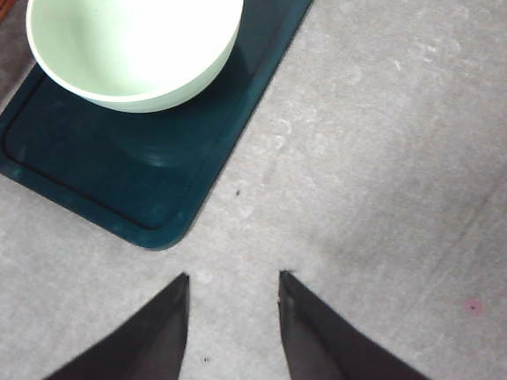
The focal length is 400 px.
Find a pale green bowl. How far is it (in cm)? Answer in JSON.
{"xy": [138, 46], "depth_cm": 29.4}
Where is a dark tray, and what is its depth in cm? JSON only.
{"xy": [135, 173], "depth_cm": 27.4}
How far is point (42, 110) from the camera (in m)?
0.29
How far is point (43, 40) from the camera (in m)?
0.24
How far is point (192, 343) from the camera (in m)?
0.25
